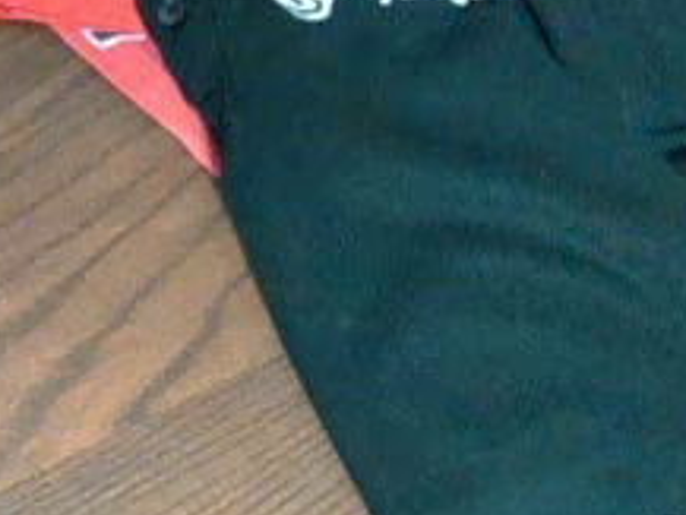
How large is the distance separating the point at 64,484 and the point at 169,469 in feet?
0.107

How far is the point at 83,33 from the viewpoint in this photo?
1.109ft

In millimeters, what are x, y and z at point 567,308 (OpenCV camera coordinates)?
(70, 16, 355)

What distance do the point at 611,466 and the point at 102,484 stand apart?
16.1 cm

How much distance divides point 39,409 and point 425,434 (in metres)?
0.120

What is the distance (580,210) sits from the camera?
36.3 cm

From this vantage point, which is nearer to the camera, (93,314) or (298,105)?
(93,314)

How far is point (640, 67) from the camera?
0.390m

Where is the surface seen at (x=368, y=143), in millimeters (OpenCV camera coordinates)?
(7, -37, 345)

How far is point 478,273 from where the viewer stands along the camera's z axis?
1.141ft

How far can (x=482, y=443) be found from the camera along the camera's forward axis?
0.338 meters

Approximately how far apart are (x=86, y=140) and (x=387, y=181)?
10.0 cm

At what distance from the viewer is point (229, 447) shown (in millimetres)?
322

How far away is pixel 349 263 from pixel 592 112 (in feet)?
0.344

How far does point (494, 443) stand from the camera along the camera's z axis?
339mm

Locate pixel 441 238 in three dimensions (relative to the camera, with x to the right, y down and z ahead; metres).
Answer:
(0.030, -0.006, 0.346)

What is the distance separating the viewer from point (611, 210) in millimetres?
367

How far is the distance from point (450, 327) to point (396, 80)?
0.275ft

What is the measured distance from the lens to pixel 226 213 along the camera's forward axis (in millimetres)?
343
